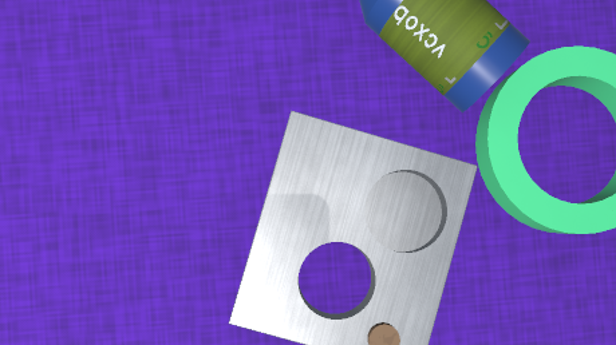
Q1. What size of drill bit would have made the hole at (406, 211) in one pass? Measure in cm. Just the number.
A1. 4.8

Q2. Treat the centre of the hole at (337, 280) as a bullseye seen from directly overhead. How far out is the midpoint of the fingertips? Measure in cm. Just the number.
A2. 1.7

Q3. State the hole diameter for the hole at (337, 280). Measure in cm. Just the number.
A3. 4.5

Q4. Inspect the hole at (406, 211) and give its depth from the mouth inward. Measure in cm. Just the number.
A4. 1.4

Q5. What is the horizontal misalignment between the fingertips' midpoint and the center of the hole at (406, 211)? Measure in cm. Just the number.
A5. 7.3

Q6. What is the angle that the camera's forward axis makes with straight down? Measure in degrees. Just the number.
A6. 5

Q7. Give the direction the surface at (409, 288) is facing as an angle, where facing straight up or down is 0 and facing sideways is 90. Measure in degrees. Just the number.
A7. 0

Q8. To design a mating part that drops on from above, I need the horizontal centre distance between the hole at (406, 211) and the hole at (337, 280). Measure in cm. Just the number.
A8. 5.7

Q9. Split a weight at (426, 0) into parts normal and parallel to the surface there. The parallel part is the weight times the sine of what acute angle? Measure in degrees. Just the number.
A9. 12

